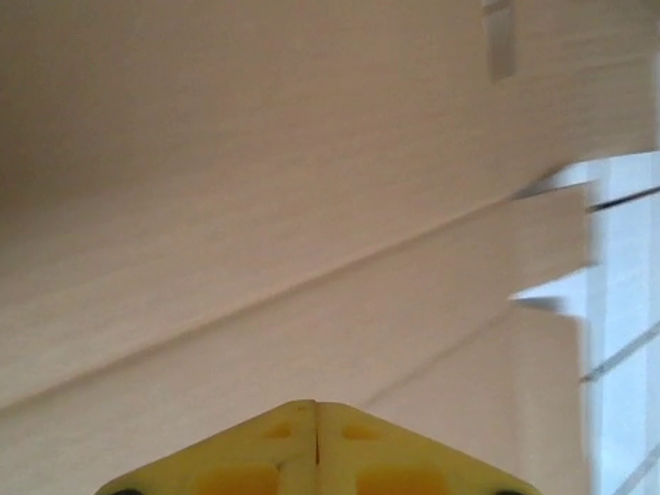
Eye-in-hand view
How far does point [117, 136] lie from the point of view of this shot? 13.4 centimeters
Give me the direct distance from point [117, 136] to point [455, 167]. 13.8 centimeters
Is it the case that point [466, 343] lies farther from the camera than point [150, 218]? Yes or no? yes
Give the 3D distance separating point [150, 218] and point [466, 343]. 15.5 centimeters
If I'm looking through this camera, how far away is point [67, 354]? 13.2 centimeters
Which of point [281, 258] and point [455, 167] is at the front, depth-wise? point [281, 258]
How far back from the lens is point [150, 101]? 13.9 centimeters
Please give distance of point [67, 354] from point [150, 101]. 6.5 centimeters
